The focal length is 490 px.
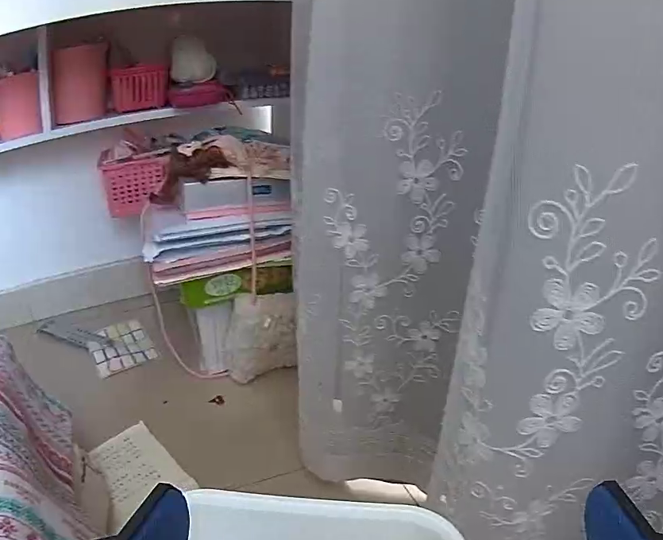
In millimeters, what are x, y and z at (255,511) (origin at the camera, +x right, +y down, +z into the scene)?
(-57, 164, 307)

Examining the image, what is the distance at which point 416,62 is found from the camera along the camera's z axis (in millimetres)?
391

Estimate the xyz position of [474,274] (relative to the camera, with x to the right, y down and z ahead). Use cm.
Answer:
(8.8, 0.2, 29.5)

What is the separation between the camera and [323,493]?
0.621 m

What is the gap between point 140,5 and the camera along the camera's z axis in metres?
0.553

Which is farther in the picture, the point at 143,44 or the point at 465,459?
the point at 143,44

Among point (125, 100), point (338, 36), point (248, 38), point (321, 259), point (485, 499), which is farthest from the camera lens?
point (248, 38)

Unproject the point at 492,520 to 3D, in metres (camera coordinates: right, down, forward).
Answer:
(0.113, 0.176, 0.301)

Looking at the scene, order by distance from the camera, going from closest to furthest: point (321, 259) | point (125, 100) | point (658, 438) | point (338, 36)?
point (658, 438)
point (338, 36)
point (321, 259)
point (125, 100)

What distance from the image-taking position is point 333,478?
1.955 ft

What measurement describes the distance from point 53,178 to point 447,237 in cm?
90.3

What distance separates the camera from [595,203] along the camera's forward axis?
0.679ft

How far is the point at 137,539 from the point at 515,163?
0.762 feet

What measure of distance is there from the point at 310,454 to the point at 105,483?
30.8 centimetres

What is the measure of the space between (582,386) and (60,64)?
2.998ft

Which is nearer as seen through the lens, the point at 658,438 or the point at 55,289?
the point at 658,438

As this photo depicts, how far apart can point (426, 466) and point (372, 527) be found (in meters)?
0.276

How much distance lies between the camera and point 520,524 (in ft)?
0.971

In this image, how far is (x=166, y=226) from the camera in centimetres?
72.8

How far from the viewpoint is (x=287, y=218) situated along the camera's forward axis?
0.765 metres

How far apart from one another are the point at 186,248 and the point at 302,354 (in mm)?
278

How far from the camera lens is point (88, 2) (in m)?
0.517
